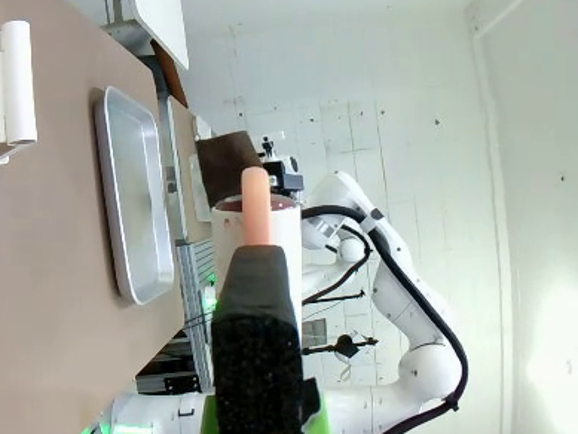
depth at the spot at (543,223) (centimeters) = 317.0
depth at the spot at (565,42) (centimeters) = 256.7
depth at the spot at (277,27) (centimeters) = 379.7
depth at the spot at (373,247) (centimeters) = 110.9
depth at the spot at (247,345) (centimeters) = 10.7
